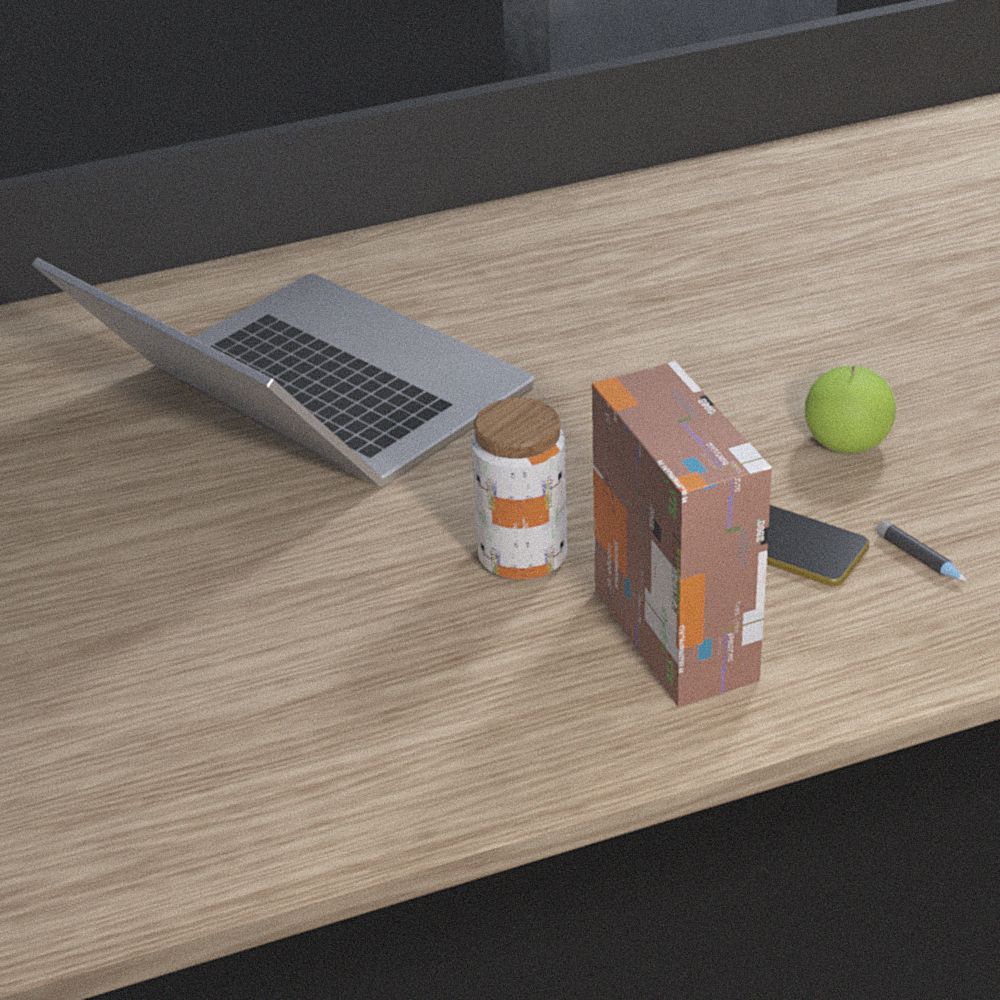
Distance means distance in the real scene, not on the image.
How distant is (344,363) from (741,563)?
0.59 metres

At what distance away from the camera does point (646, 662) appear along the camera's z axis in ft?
5.03

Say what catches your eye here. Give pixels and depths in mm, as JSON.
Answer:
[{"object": "laptop", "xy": [328, 367], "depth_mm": 1878}, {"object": "box", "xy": [680, 531], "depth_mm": 1387}]

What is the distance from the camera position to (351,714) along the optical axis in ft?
4.93

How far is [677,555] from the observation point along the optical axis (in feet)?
4.61

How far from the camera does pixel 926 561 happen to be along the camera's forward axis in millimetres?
1608

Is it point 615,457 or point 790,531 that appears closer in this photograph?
point 615,457

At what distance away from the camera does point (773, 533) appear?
164.8 centimetres

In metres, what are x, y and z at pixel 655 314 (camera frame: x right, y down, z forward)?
(0.160, -0.191, 1.956)

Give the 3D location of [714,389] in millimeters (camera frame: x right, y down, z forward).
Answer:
(208, -107, 1842)

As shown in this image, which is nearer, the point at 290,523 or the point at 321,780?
the point at 321,780

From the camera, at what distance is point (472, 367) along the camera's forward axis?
186.9 cm

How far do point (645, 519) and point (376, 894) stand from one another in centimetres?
34.4

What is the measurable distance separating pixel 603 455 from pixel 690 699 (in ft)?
0.67

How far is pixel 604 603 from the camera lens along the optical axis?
159.4 cm

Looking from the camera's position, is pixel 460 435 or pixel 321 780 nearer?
pixel 321 780

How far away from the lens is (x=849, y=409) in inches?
66.90

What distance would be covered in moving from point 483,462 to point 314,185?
2.074ft
